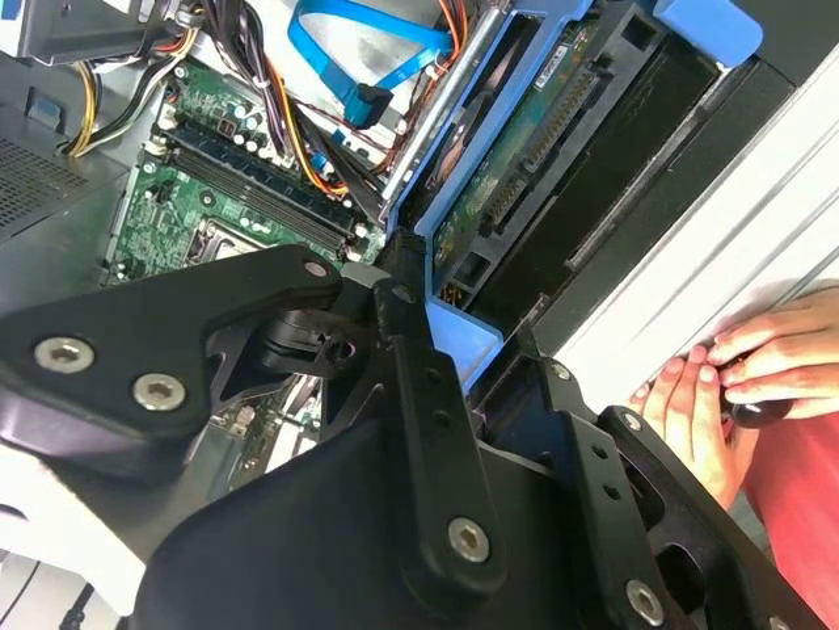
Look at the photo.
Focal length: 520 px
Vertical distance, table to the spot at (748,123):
17.4 centimeters
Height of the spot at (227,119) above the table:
1.8 centimeters
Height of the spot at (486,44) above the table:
14.8 centimeters
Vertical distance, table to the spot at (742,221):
0.0 centimeters
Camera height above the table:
37.2 centimeters
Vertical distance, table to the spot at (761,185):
0.0 centimeters
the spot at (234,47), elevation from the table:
7.5 centimeters
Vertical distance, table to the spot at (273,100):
6.8 centimeters
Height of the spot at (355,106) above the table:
19.4 centimeters
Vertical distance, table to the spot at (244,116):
1.9 centimeters
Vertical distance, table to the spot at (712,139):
17.4 centimeters
